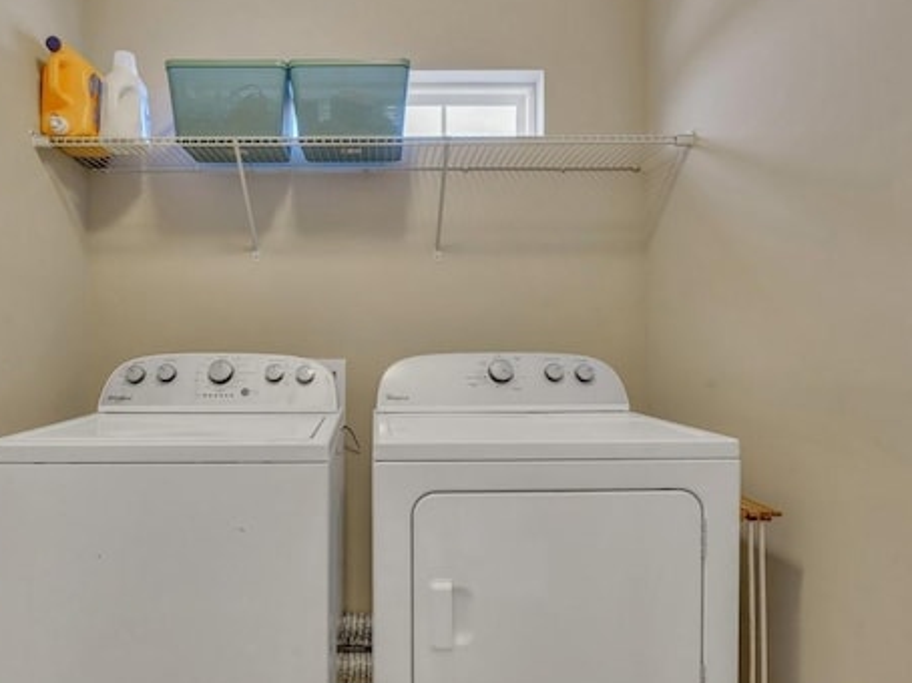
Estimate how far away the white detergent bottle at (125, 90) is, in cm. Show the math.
Edge pixels: (126, 50), (125, 140)
Actual span ~ 27.6 cm
Span in the image = sqrt((126 - 125)**2 + (140 - 50)**2) = 90 px
Focal length ~ 570 px
Distance = focal length * actual span / span in the image = 570 * 27.6 / 90 = 174.8 cm
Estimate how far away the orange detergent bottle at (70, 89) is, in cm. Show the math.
Edge pixels: (58, 36), (53, 141)
Actual span ~ 30.5 cm
Span in the image = sqrt((58 - 53)**2 + (141 - 36)**2) = 105 px
Distance = focal length * actual span / span in the image = 570 * 30.5 / 105 = 165.6 cm
